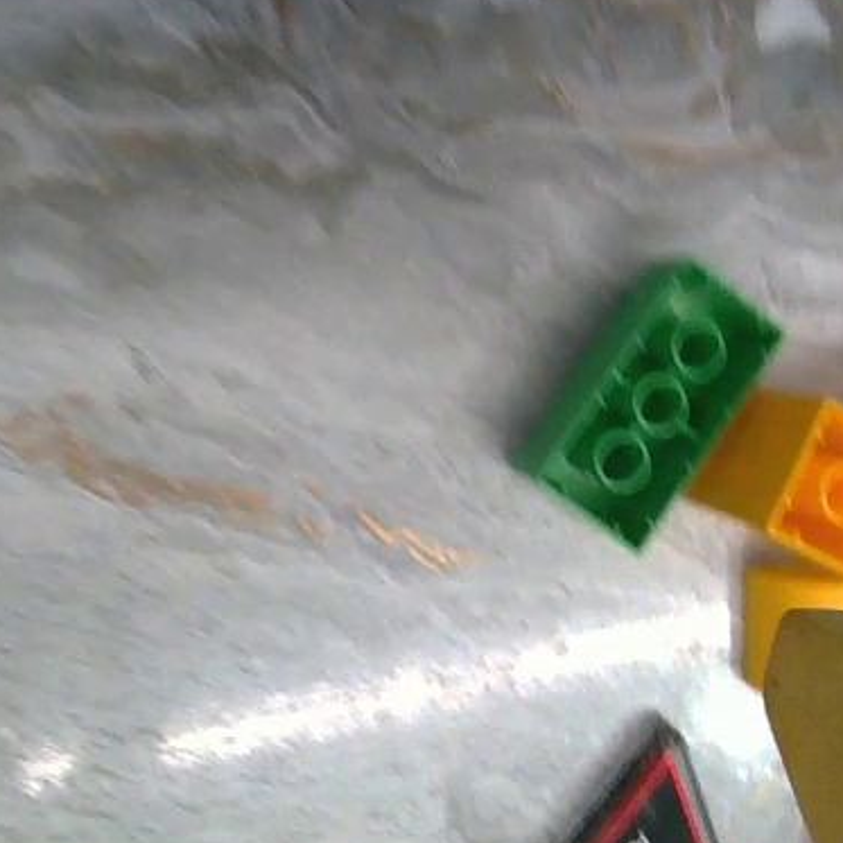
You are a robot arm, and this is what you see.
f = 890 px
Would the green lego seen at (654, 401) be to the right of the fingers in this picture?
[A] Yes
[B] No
[A] Yes
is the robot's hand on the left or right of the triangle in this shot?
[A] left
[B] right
[A] left
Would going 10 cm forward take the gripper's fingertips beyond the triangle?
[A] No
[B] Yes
[B] Yes
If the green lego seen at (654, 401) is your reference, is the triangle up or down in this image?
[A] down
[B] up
[A] down
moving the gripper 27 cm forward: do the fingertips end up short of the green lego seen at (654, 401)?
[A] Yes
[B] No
[B] No
